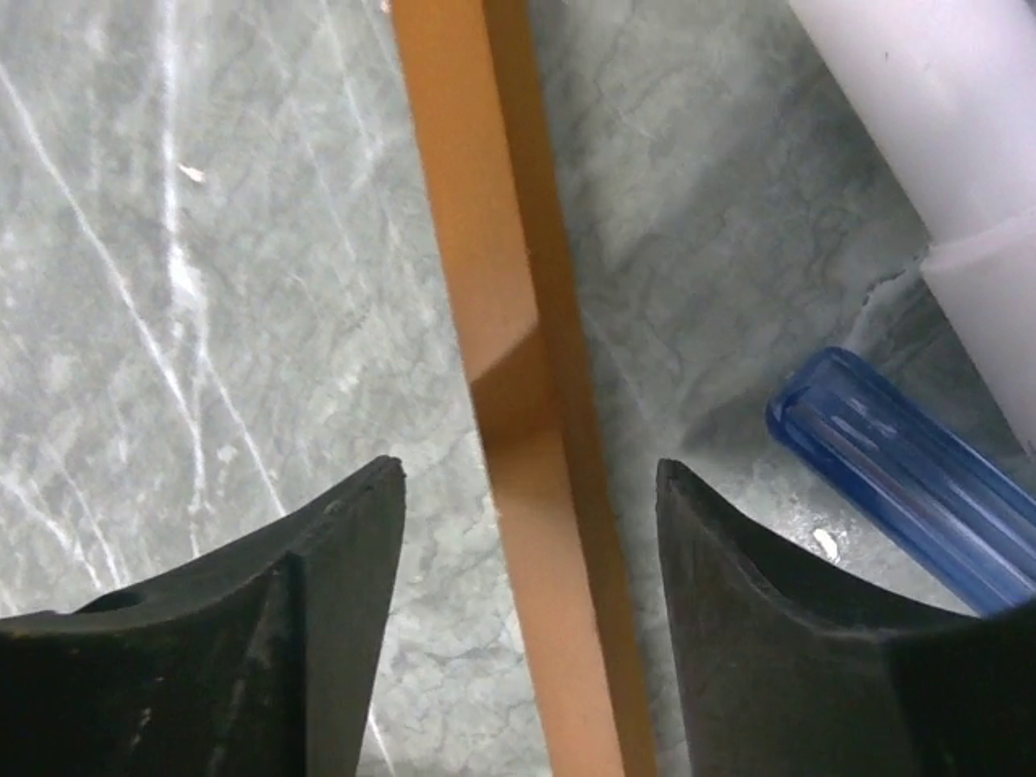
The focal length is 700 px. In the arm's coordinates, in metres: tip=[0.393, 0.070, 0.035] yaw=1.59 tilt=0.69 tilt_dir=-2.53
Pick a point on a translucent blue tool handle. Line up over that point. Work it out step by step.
Translucent blue tool handle: pixel (1002, 551)
Where the gripper would land: (528, 473)
Offset right in the picture ≈ 0.089 m
Offset up in the picture ≈ -0.003 m
Picture right, in the arm's axes = (cos(yaw), sin(yaw)) = (cos(1.59), sin(1.59)) = (-0.019, 1.000)
Picture up, in the arm's axes = (-sin(yaw), cos(yaw)) = (-1.000, -0.019)
Move = offset right × picture right + offset up × picture up = 0.089 × (-0.019, 1.000) + (-0.003) × (-1.000, -0.019) = (0.001, 0.089) m
Goal = tip + move = (0.393, 0.070) + (0.001, 0.089) = (0.394, 0.159) m
Distance to move = √(0.001² + 0.089²) = 0.089 m
Lined up to begin with (within 0.02 m)? 0.089 ≥ 0.02, so no
